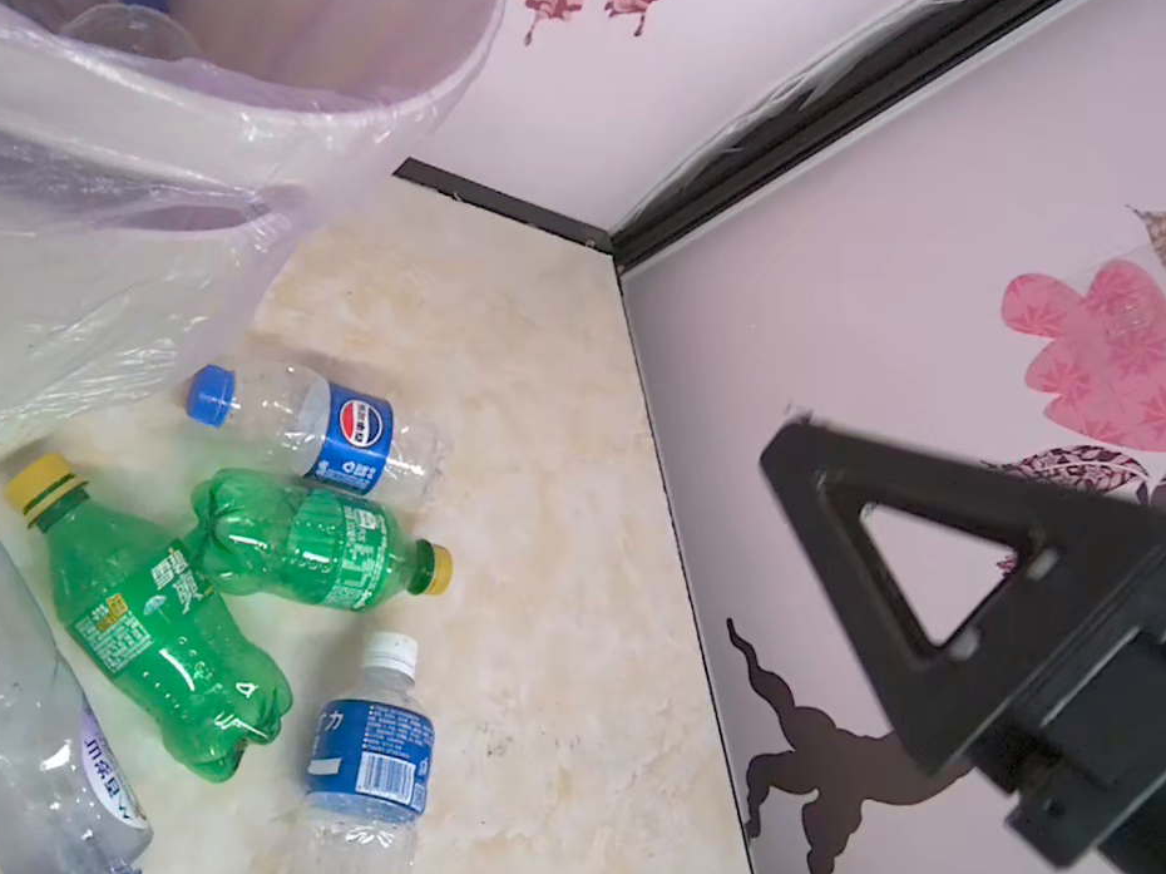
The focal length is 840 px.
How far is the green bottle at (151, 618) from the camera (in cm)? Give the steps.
Physical span ≈ 15.7 cm
Edges: (26, 467), (255, 743)
Span in the image = sqrt((255 - 26)^2 + (743 - 467)^2) = 359 px
Depth = focal length * physical span / span in the image = 840 * 15.7 / 359 = 36.7 cm
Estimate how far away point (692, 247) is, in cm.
84.0
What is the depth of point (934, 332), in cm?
67.9
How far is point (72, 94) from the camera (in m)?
0.15
